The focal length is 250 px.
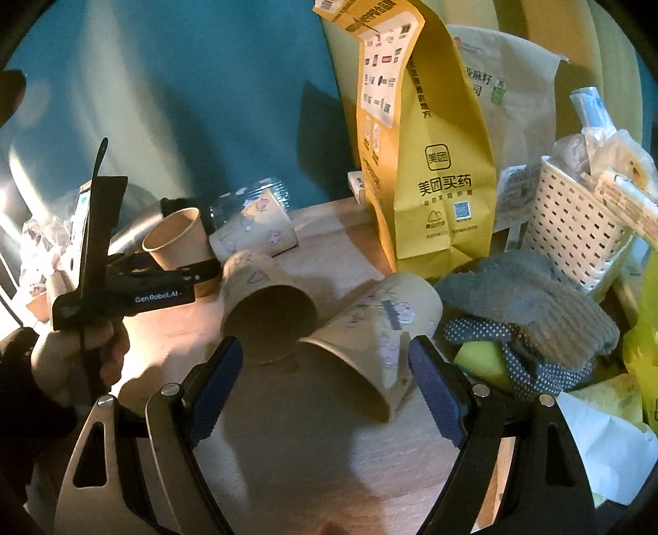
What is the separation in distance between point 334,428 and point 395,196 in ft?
0.534

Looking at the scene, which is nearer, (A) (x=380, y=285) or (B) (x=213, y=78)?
(A) (x=380, y=285)

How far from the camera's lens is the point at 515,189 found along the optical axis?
187 mm

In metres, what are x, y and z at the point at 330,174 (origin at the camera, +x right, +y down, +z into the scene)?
(0.005, -0.143, 0.364)

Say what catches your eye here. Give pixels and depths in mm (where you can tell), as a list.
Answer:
- white slotted basket [576, 231]
- grey knitted glove [527, 305]: 116 mm

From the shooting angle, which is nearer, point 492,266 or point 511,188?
point 492,266

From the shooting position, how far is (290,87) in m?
0.267

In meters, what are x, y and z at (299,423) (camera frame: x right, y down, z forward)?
(-0.019, 0.107, 0.152)

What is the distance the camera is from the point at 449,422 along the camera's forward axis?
0.221 ft

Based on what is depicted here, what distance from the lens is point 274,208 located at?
243 millimetres

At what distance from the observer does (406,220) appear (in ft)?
0.570

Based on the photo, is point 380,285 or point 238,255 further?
point 238,255

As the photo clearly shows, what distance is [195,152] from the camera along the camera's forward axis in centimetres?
28.2

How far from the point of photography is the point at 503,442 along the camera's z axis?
0.095m

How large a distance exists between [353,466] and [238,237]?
0.727ft

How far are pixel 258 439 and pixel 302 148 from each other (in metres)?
0.341

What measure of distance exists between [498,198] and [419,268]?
111 millimetres

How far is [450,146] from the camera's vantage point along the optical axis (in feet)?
0.480
